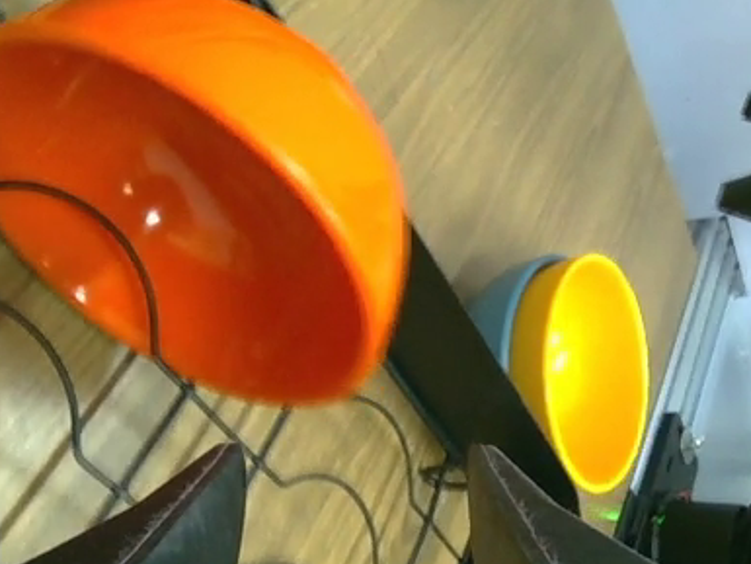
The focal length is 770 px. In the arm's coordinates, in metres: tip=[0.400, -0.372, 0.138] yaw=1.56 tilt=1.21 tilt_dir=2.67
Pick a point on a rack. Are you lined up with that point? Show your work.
Rack: at (439, 356)
Going straight down, the gripper lands at: (73, 459)
Offset right in the picture: about 0.117 m
Offset up in the picture: about 0.037 m
Picture right, in the arm's axes = (cos(yaw), sin(yaw)) = (cos(1.56), sin(1.56)) = (0.011, 1.000)
Picture up, in the arm's axes = (-sin(yaw), cos(yaw)) = (-1.000, 0.011)
Move = offset right * picture right + offset up * picture up = 0.117 * (0.011, 1.000) + 0.037 * (-1.000, 0.011) = (-0.036, 0.117) m
New position = tip + move = (0.400, -0.372) + (-0.036, 0.117) = (0.364, -0.255) m
Distance to move = sqrt((-0.036)^2 + 0.117^2) = 0.122 m
Lined up (within 0.02 m)? 0.122 >= 0.02, so no
